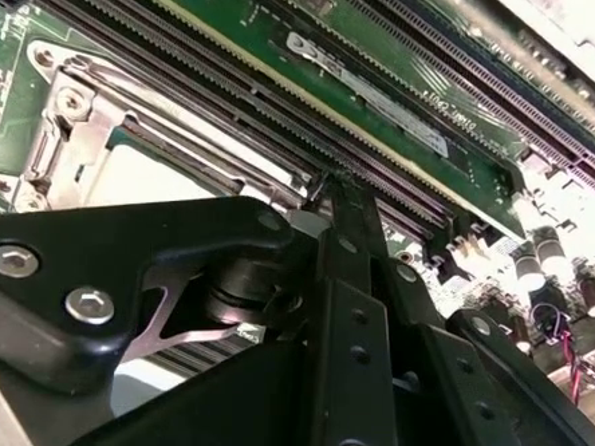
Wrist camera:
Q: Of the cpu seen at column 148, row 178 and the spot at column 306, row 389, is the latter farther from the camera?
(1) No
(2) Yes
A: 1
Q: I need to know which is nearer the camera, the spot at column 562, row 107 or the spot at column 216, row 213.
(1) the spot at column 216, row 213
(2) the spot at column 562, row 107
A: 1
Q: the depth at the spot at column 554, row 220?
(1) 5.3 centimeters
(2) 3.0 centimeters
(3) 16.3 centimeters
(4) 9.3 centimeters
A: 3
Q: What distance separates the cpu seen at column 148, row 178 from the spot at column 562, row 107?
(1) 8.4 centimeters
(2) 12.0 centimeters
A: 2
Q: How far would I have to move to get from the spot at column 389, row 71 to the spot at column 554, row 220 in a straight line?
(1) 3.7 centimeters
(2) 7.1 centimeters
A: 2
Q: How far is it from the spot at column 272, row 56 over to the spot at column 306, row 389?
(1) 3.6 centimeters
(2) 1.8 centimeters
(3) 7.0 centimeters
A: 3
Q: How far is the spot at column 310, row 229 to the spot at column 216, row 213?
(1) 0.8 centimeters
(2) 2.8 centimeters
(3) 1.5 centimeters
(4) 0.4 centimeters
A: 2
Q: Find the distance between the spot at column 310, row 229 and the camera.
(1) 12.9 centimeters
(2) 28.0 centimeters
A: 1
